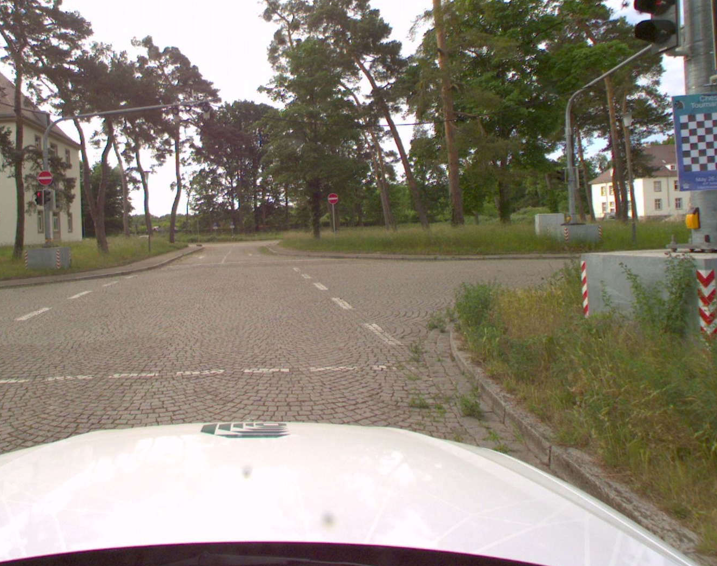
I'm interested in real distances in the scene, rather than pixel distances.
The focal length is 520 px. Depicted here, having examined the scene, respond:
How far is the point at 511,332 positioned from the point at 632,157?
74.2 m

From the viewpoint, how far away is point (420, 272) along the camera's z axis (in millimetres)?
16659

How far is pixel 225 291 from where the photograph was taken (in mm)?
12579

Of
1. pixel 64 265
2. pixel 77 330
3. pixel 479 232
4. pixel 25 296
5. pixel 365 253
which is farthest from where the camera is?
pixel 365 253

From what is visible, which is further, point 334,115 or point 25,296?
point 334,115

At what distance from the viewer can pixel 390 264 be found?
815 inches

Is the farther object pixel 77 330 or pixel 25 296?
pixel 25 296

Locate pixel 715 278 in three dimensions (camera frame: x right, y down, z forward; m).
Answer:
(2.63, -0.07, 4.80)

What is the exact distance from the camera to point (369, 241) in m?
28.4

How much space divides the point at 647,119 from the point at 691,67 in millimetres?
72643

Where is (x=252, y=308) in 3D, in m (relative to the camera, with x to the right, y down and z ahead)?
(-2.05, 0.47, 9.74)

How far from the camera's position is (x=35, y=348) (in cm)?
659

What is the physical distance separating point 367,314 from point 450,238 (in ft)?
57.2

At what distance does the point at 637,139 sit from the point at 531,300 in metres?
73.4

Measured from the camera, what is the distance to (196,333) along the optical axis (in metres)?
7.46

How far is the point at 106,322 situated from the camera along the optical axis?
849 cm

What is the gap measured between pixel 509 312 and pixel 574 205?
1959 centimetres

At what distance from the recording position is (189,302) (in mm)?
10649

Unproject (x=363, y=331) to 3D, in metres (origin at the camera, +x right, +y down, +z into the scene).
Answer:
(-0.02, 0.67, 7.83)

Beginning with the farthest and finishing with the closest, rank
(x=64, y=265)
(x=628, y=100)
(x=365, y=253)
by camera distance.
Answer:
1. (x=628, y=100)
2. (x=365, y=253)
3. (x=64, y=265)

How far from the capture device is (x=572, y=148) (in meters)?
24.3

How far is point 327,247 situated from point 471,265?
1315 centimetres

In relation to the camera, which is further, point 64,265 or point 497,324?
point 64,265
